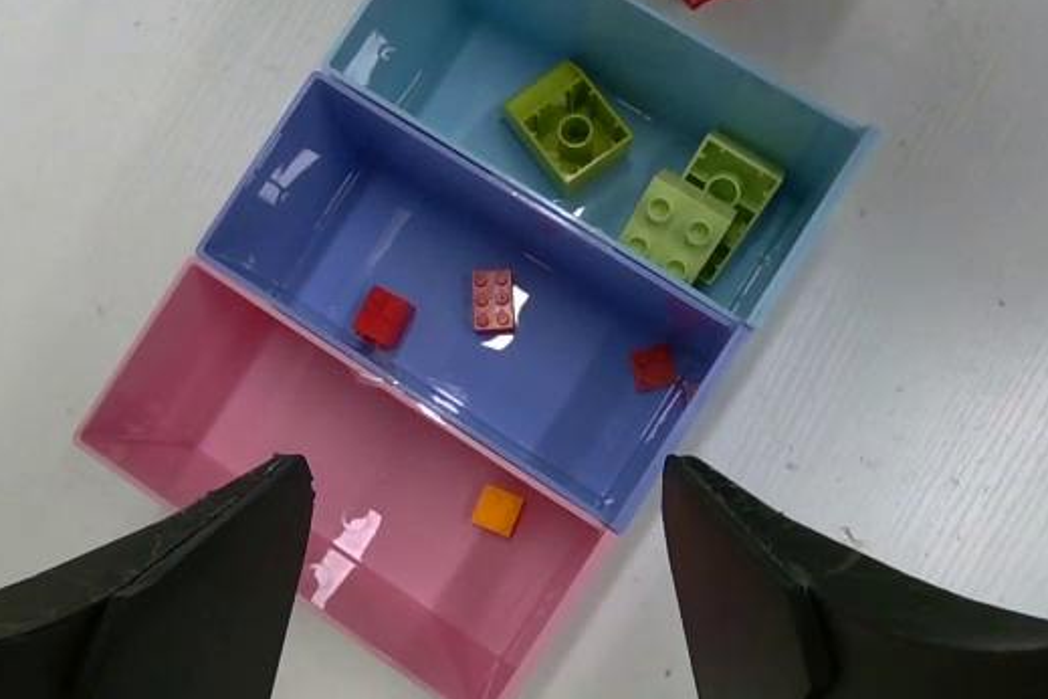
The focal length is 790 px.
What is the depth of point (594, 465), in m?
0.31
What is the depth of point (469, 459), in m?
0.31
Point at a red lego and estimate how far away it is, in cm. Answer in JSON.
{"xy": [380, 324], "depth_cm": 30.6}
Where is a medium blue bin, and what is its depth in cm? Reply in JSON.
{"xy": [475, 11], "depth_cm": 31.8}
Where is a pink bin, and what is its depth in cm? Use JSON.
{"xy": [219, 386], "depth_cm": 31.7}
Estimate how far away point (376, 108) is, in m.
0.26
